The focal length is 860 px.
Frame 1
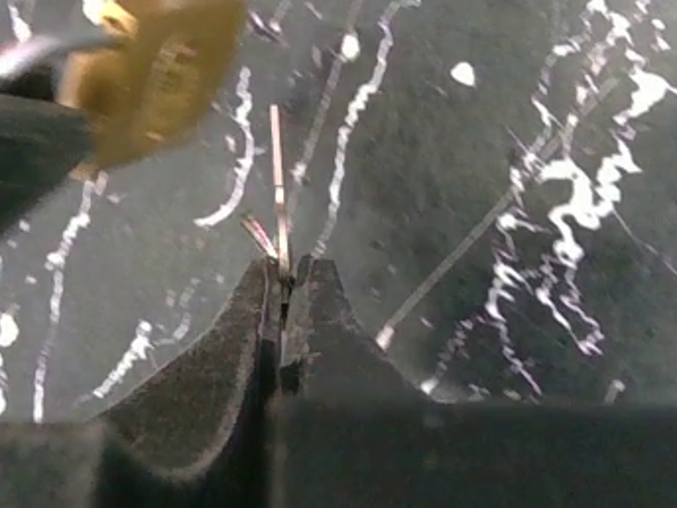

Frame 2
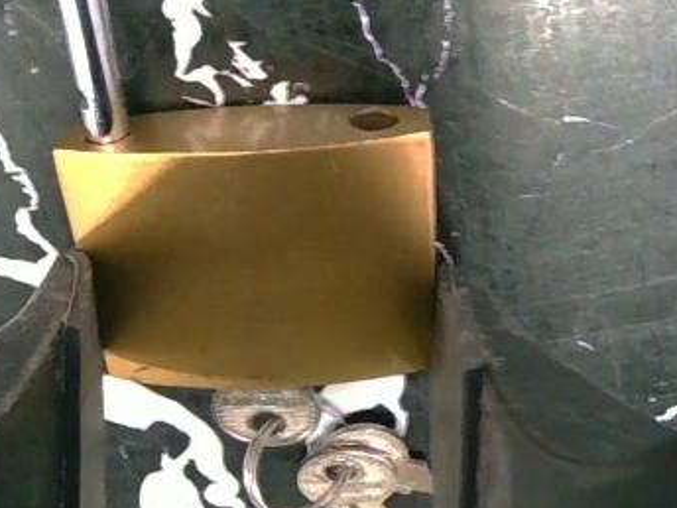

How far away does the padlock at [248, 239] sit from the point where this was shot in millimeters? Looks like 127 millimeters.
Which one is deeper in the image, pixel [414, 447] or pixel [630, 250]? It's pixel [414, 447].
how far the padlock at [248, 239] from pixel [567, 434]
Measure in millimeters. Approximately 63 millimeters.
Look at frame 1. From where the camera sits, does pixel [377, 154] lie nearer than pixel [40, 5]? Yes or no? yes
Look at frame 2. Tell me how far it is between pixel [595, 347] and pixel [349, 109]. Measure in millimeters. Close to 68 millimeters.
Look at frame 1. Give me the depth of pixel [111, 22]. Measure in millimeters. 143 millimeters from the camera.
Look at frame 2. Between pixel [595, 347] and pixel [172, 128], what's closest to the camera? Pixel [172, 128] is closest.
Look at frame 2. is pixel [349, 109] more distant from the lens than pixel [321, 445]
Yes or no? no
